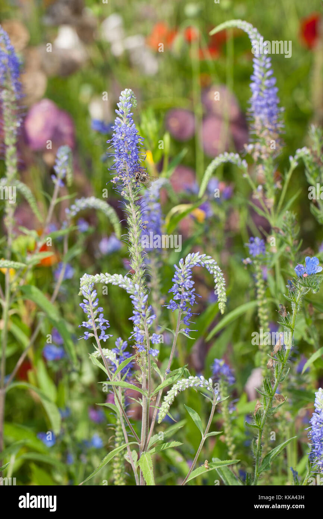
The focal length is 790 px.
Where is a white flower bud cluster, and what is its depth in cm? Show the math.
Pixel: (180, 388)
Opposite edges: (158, 413), (211, 378)
Apparent span = √((211 - 158)² + (413 - 378)²) = 64 px
True span ≈ 4.9 cm
Distance from the camera = focal length · true span / apparent span = 790 · 4.9 / 64 = 60.5 cm
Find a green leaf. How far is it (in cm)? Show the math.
Pixel: (52, 316)
Opposite edges: (29, 285), (77, 363)
Apparent span = √((77 - 29)² + (363 - 285)²) = 92 px
True span ≈ 9.1 cm
Distance from the camera = focal length · true span / apparent span = 790 · 9.1 / 92 = 78.1 cm
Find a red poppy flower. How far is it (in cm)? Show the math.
Pixel: (160, 36)
Opposite edges: (147, 45), (172, 29)
Apparent span = √((172 - 147)² + (45 - 29)²) = 30 px
True span ≈ 5.6 cm
Distance from the camera = focal length · true span / apparent span = 790 · 5.6 / 30 = 147.5 cm
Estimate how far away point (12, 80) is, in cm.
82.0
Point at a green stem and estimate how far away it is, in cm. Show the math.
Pixel: (275, 386)
Opposite edges: (253, 484), (300, 289)
Apparent span = √((300 - 253)² + (484 - 289)²) = 201 px
True span ≈ 16.2 cm
Distance from the camera = focal length · true span / apparent span = 790 · 16.2 / 201 = 63.7 cm
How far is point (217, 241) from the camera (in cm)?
100.5
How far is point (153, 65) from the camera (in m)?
1.594
